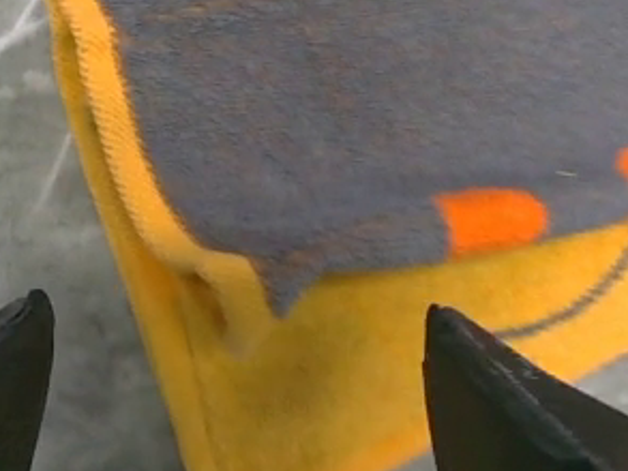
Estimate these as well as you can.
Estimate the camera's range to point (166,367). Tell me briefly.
Somewhere near 20.9cm.
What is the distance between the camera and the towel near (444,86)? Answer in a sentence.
That's 22.7cm.
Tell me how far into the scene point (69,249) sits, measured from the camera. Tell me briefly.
Roughly 20.3cm.
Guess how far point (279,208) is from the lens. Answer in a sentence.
That's 20.4cm.
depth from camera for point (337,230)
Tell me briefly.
Roughly 21.0cm.
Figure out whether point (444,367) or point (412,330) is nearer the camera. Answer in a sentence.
Point (444,367) is closer.
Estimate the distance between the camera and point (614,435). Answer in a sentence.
It's 9.1cm away.
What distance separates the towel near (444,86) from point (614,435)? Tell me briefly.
Best guess: 14.9cm.
